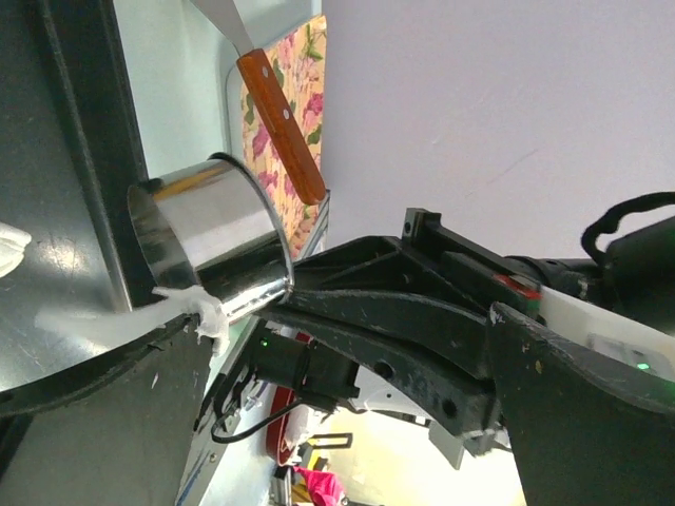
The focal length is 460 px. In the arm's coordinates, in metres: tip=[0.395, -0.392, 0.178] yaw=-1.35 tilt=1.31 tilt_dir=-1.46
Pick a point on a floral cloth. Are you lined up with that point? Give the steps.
Floral cloth: pixel (297, 53)
Going straight down, the gripper lands at: (185, 271)
Error right in the image ≈ 0.353 m
Error up in the image ≈ -0.149 m (as if seen from straight overhead; perspective puts the point's pixel above the landing spot)
Image right, in the arm's axes = (cos(yaw), sin(yaw)) = (cos(-1.35), sin(-1.35)) = (0.219, -0.976)
Image up, in the arm's axes = (-sin(yaw), cos(yaw)) = (0.976, 0.219)
Move = error right · image right + error up · image up = 0.353 · (0.219, -0.976) + (-0.149) · (0.976, 0.219) = (-0.068, -0.377) m
Target = tip + move = (0.395, -0.392) + (-0.068, -0.377) = (0.327, -0.769) m
Distance to move = √((-0.068)² + (-0.377)²) = 0.383 m
Lined up (within 0.02 m)? 0.383 ≥ 0.02, so no
